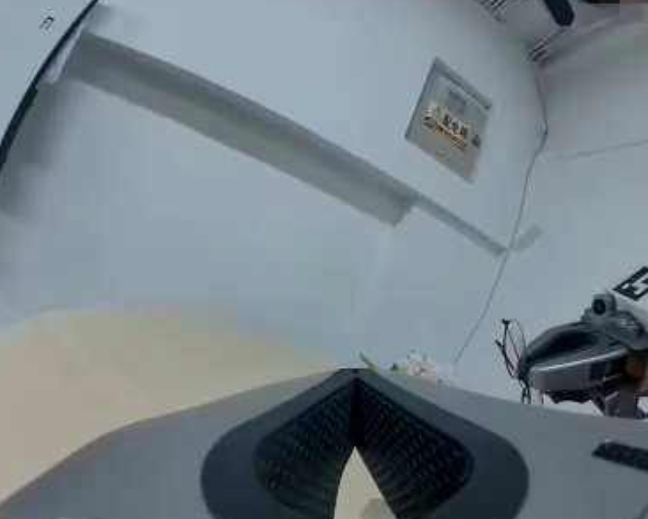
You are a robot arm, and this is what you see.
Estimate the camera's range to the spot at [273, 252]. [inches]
Estimated at 45.8 inches.
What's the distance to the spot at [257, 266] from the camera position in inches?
Looks like 45.3 inches.
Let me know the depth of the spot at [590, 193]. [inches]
Maybe 39.7 inches.
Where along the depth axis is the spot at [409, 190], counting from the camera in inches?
Its depth is about 45.9 inches.
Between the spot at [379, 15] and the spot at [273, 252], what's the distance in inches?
Around 51.6 inches.
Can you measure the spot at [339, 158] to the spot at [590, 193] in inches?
Straight line: 53.3 inches.
